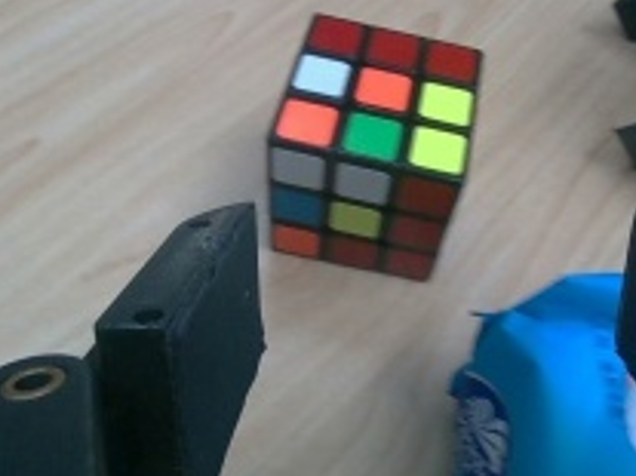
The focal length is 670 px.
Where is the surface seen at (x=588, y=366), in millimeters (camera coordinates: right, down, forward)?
(59, 28, 140)

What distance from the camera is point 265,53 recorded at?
280 millimetres

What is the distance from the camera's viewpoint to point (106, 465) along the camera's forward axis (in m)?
0.062

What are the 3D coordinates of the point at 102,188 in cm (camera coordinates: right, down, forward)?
(-7.4, -1.7, 24.0)

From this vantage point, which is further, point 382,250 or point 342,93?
point 382,250

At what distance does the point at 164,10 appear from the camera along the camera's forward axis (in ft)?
0.954

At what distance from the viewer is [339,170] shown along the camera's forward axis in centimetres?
18.5

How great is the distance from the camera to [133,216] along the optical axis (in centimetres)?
23.4

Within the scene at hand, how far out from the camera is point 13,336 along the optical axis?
0.689ft

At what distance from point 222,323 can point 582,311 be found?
92 mm

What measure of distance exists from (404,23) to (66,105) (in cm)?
14.5

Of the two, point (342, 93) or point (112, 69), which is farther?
point (112, 69)

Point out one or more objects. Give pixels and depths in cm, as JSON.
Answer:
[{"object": "cube", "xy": [376, 142], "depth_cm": 18.3}]

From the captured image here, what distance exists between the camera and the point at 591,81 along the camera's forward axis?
282mm

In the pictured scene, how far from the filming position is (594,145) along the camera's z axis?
0.262 metres

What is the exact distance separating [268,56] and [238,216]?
0.194 meters

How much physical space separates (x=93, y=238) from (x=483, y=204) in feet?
0.449

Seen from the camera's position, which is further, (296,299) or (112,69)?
(112,69)
